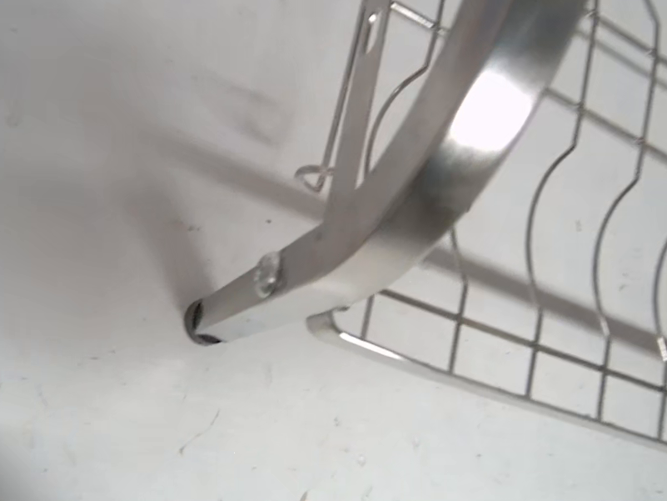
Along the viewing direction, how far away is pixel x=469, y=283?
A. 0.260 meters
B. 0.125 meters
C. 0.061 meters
A
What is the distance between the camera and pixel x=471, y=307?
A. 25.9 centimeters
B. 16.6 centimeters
A
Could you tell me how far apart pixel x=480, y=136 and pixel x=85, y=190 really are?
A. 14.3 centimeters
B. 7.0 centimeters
A
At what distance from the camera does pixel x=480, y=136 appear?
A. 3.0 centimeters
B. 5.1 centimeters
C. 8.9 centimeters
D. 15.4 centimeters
C
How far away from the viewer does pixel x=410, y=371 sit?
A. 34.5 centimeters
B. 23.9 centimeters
B
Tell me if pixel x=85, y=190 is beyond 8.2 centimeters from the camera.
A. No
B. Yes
B
